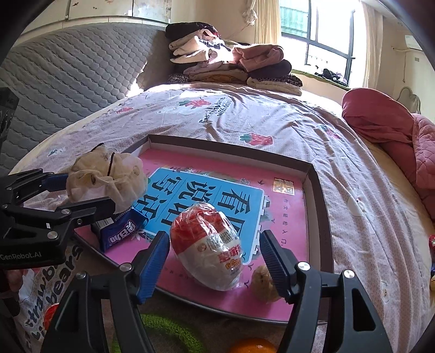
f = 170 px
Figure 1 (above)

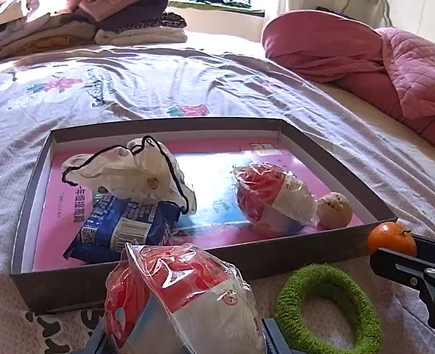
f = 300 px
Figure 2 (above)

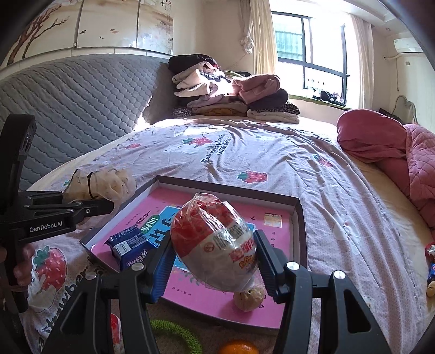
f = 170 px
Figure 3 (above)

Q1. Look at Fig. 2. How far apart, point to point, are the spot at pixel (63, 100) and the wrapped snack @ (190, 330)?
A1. 500 millimetres.

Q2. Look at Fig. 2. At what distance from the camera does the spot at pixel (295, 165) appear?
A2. 354 millimetres.

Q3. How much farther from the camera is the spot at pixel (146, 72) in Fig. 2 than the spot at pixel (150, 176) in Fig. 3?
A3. 232 millimetres.

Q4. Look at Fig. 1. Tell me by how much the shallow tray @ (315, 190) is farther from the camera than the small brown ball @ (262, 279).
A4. 90 millimetres.

